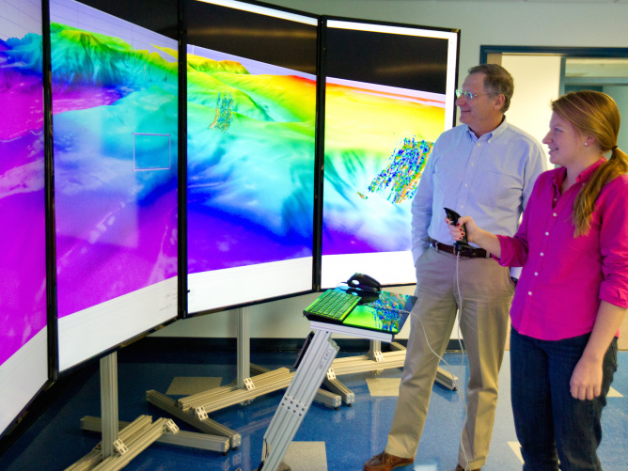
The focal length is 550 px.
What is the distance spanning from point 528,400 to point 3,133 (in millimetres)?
1516

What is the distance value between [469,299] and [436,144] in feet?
2.23

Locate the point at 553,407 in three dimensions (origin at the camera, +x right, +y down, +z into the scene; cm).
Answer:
(65, 47, 148)

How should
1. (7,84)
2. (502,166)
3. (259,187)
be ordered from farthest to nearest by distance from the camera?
(259,187), (502,166), (7,84)

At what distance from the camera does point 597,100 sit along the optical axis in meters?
1.40

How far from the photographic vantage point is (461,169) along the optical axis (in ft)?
7.23

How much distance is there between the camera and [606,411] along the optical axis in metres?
2.90

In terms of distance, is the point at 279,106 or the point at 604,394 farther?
the point at 279,106

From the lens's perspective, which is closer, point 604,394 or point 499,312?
point 604,394

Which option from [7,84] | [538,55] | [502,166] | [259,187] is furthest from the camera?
[538,55]

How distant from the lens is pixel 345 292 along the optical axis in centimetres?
189

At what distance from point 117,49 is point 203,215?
0.81m

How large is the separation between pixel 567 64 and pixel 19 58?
17.9 ft

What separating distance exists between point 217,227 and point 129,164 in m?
0.60

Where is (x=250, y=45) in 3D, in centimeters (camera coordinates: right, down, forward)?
(-29, -87, 249)

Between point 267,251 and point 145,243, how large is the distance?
0.72 metres

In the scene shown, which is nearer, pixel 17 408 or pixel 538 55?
pixel 17 408

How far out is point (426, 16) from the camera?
3.62m

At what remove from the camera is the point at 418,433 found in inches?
92.3

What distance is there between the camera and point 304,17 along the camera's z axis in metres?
2.69

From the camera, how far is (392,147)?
121 inches

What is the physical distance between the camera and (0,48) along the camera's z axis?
4.03 feet

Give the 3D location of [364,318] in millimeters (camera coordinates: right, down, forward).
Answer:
(147, 241, 1592)
